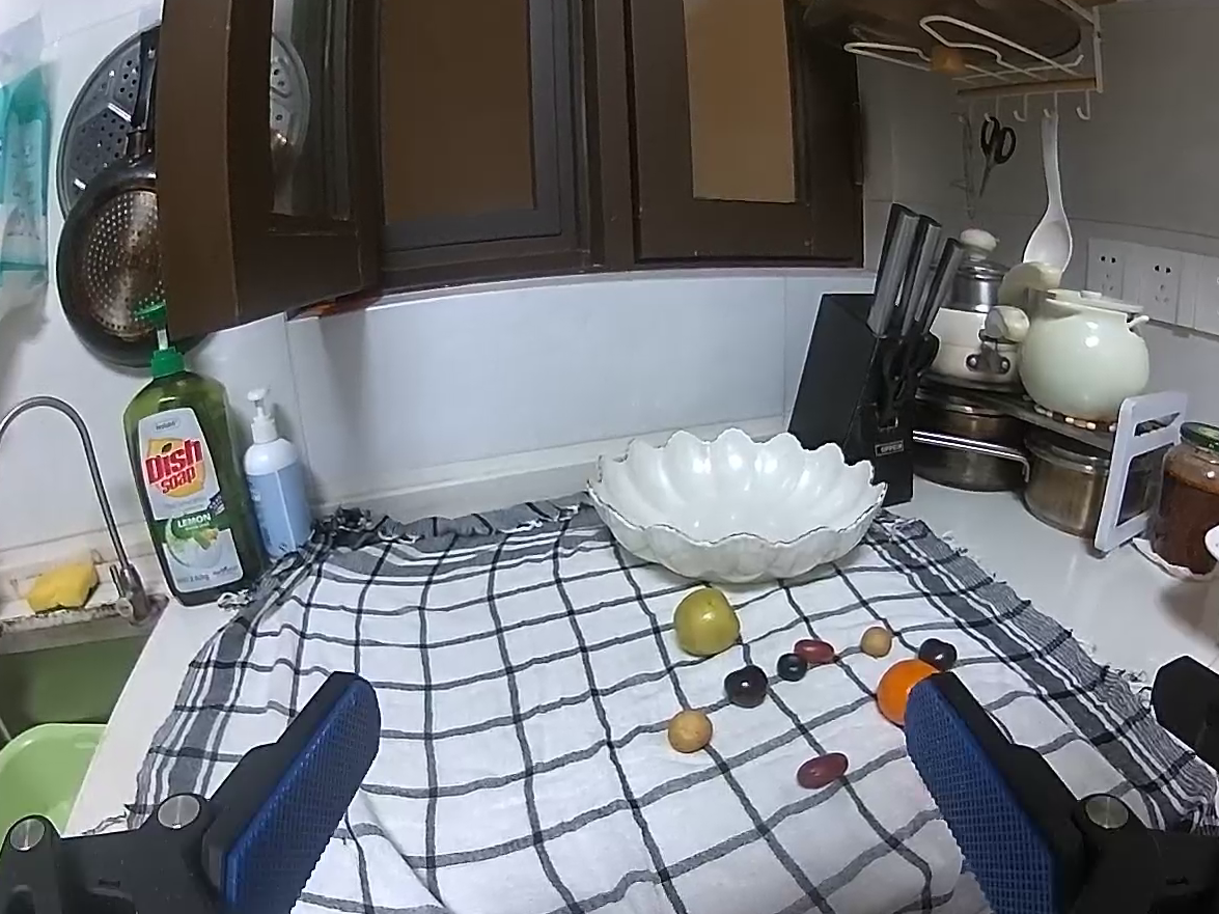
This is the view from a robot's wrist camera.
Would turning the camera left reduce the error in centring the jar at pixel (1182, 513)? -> no
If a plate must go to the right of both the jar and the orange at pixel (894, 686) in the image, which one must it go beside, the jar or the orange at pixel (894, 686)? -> the jar
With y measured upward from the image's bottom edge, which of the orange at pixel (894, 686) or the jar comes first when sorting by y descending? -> the jar
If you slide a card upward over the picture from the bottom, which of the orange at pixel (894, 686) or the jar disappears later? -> the jar
